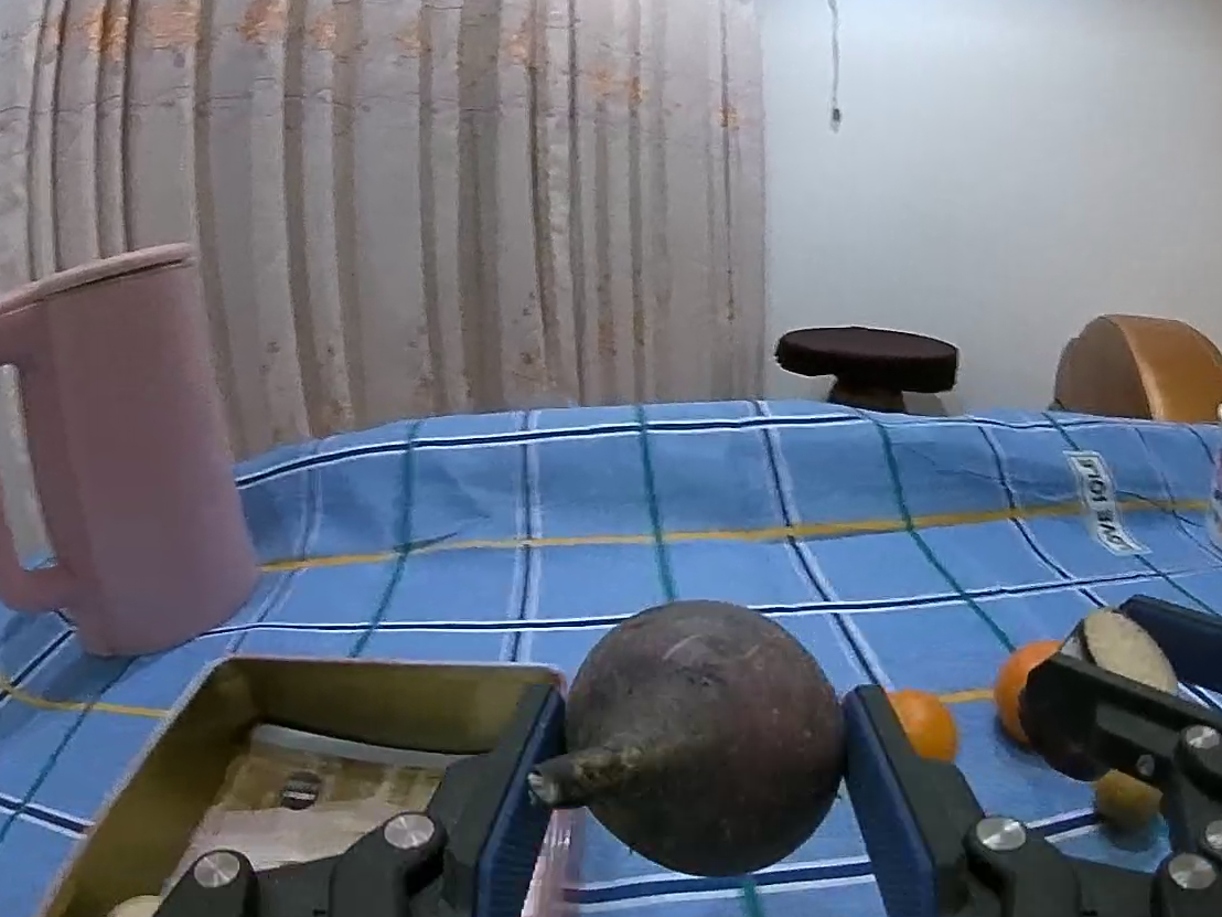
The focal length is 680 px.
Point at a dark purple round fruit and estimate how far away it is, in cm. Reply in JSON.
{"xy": [692, 705], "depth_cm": 9.8}
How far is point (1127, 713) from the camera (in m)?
0.116
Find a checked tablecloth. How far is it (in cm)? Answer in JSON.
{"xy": [646, 518], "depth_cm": 41.0}
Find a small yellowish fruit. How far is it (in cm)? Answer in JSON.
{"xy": [1127, 798], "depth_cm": 18.6}
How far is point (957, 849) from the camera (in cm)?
7.4
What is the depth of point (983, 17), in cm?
182.5
